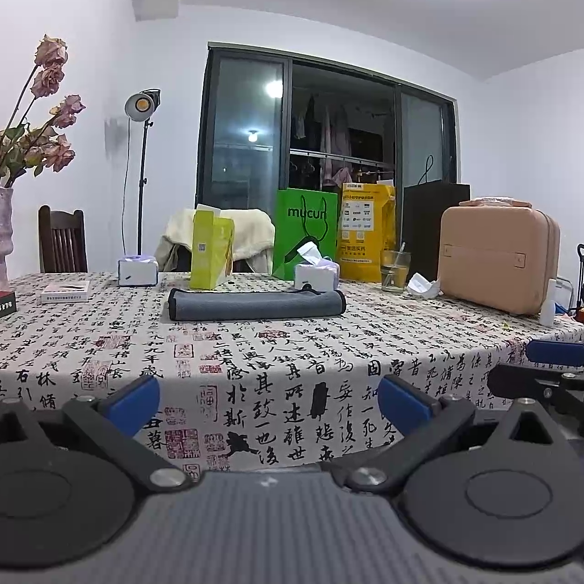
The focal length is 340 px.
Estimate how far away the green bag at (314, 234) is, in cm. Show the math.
True span ≈ 18.6 cm
Endpoints: (275, 233), (336, 236)
Span in the image = sqrt((336 - 275)^2 + (236 - 233)^2) = 61 px
Depth = focal length * true span / span in the image = 340 * 18.6 / 61 = 103.7 cm
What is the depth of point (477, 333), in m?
0.500
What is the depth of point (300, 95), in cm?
327.6
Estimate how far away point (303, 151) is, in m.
3.229
